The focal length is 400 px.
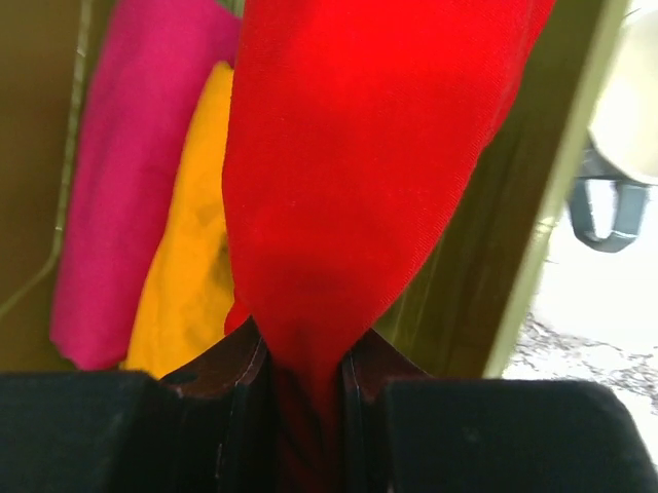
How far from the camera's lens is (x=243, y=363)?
8.3 centimetres

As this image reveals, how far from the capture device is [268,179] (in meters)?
0.09

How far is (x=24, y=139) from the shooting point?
23.0 cm

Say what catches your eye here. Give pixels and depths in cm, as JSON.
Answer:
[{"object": "bright red t-shirt", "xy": [360, 155], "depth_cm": 8.0}, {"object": "pink t-shirt", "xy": [133, 175], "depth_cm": 23.2}]

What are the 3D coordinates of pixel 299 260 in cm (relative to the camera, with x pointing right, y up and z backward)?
(-0.7, -0.2, -8.5)

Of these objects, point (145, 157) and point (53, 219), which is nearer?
point (145, 157)

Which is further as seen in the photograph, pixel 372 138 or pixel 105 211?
pixel 105 211

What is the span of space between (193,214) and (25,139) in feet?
0.36

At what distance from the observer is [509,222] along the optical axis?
157 mm

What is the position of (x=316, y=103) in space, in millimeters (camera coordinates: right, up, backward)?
(-3, 29, -79)

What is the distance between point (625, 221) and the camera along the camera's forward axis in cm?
28.4

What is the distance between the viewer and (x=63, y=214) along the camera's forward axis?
271mm

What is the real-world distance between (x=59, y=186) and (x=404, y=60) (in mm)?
269

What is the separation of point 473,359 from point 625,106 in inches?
9.30

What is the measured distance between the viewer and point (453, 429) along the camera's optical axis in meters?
0.03

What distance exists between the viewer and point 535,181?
0.14m

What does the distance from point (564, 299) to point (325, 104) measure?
0.29 metres
